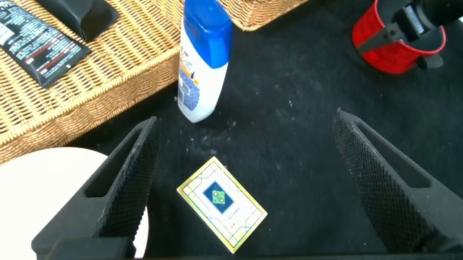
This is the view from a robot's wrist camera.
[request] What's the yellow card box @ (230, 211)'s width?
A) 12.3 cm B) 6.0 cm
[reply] B)
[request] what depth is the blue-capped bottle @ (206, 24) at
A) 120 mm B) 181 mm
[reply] B)
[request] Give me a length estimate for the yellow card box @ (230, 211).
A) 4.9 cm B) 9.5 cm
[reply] B)
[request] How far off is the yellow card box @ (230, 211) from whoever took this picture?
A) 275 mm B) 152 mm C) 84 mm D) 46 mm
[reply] A)
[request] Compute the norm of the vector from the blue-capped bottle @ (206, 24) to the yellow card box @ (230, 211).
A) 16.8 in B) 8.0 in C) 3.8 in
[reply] B)
